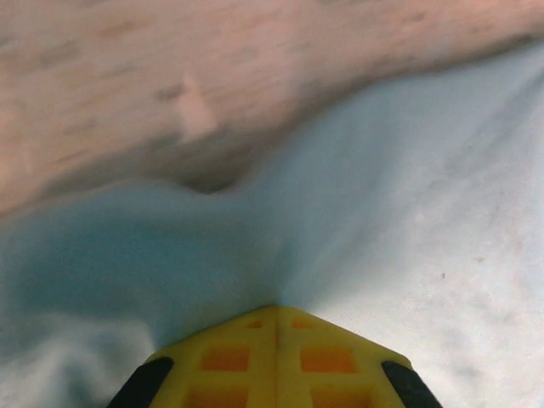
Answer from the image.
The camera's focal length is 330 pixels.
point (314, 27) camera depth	6.9 cm
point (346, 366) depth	6.8 cm
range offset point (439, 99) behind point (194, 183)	2.0 cm
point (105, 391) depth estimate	7.5 cm
